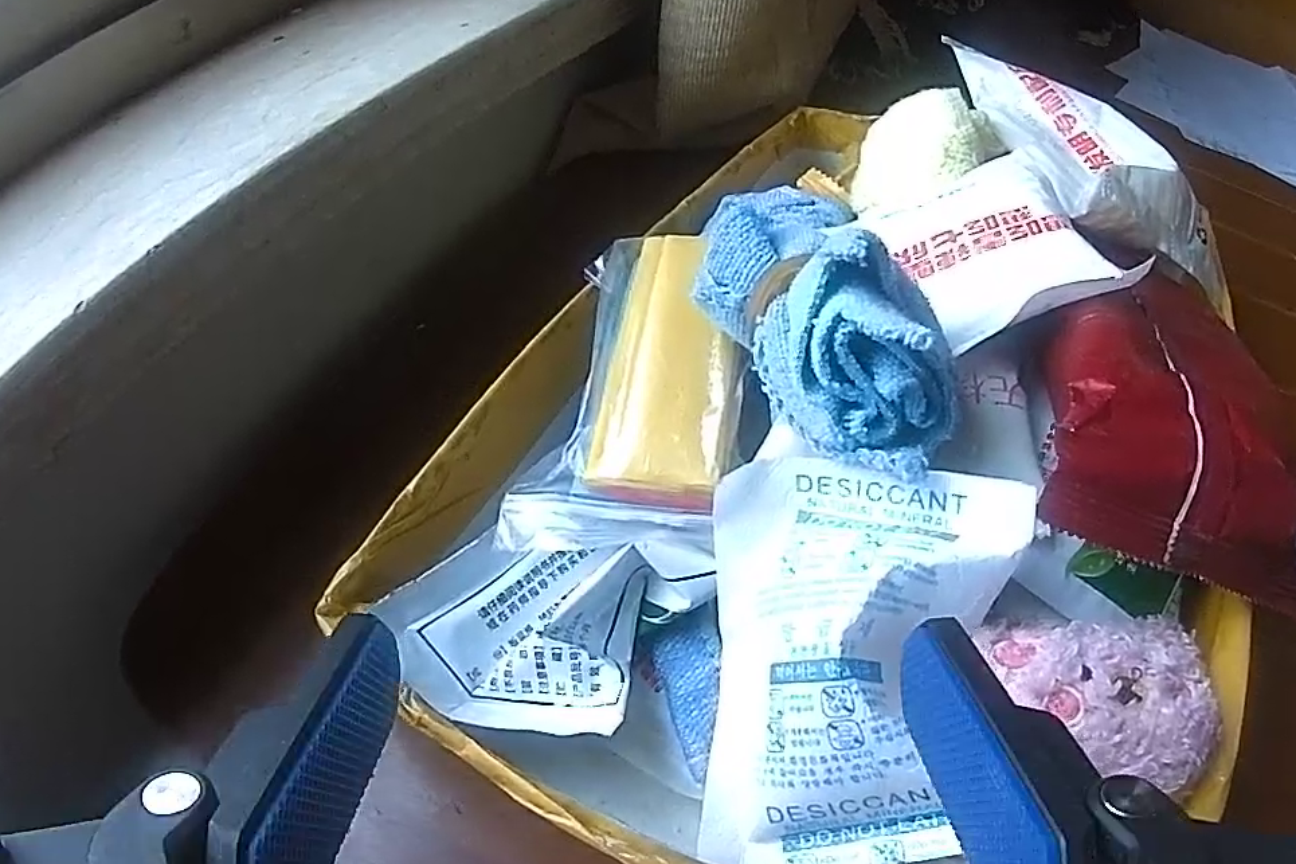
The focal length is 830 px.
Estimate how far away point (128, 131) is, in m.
0.234
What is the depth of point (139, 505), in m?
0.213
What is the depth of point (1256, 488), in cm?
13.5
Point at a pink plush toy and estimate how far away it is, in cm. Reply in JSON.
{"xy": [1128, 687], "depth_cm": 12.9}
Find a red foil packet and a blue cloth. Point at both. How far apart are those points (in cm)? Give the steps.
Red foil packet: pixel (1181, 469), depth ≈ 13.6 cm
Blue cloth: pixel (852, 359), depth ≈ 15.2 cm
Gap across the image ≈ 6.9 cm
Depth gap = 15.2 - 13.6 = 1.6 cm
Distance = √(gap across the image² + depth gap²) = √(6.9² + 1.6²) = 7.1 cm
